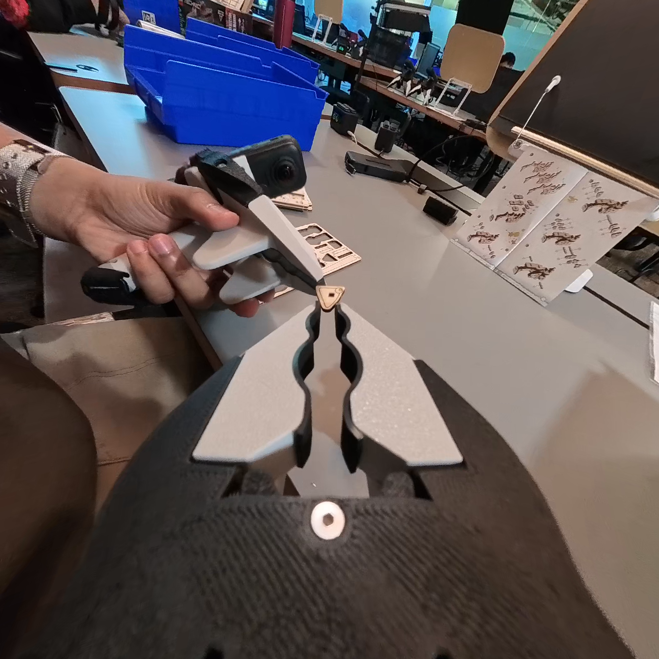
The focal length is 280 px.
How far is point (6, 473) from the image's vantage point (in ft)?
0.454

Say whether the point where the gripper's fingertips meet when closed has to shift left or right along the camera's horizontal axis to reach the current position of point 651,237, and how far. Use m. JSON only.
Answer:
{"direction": "right", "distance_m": 1.984}

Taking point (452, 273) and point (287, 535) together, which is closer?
point (287, 535)

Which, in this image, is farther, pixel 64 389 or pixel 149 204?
pixel 64 389

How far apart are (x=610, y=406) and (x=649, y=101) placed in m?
0.386

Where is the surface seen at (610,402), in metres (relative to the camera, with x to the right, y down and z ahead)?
(0.301, 0.078, 0.296)

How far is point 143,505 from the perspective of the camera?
55mm

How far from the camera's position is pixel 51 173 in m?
0.199

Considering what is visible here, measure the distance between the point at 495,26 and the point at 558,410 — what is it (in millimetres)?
2032

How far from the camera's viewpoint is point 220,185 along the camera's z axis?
0.582ft

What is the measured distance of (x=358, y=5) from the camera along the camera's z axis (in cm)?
450.3

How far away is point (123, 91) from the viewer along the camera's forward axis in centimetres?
55.5

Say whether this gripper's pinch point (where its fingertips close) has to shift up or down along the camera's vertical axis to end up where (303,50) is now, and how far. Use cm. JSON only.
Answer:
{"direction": "up", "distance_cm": 236.6}

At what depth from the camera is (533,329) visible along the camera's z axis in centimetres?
35.4

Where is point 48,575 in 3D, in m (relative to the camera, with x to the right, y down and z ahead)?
(-0.135, 0.118, 0.133)

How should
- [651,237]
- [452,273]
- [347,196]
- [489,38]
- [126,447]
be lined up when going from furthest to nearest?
1. [651,237]
2. [489,38]
3. [347,196]
4. [452,273]
5. [126,447]

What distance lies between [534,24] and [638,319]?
276.95 inches

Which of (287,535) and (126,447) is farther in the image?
(126,447)

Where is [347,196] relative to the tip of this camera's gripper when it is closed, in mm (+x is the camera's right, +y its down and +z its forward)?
(31, -218, 332)

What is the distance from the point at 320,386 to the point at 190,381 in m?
0.147

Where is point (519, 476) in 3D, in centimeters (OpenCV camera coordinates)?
(4.2, 3.2, 6.1)

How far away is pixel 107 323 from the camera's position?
310mm

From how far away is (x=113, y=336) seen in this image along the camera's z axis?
0.961 ft

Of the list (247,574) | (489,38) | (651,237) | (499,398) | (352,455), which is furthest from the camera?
(651,237)

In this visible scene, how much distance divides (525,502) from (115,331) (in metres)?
0.366

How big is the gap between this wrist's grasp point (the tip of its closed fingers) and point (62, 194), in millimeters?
213

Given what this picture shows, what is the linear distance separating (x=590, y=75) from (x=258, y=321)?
0.557 m
